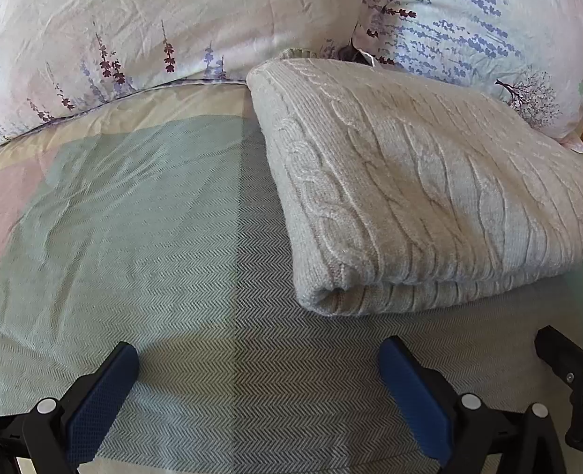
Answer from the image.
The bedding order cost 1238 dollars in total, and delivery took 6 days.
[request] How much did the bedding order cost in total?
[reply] The bedding order cost 1238 dollars in total.
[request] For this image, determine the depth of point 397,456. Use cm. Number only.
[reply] 7.7
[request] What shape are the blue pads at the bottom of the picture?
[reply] Long with rounded ends
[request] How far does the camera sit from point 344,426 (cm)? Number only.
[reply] 8.5
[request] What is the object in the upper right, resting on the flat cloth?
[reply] A folded cable-knit blanket or fabric
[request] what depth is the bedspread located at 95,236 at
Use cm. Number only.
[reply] 12.6
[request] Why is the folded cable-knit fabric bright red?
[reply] The folded cable-knit fabric isn't red; it is cream or off-white.
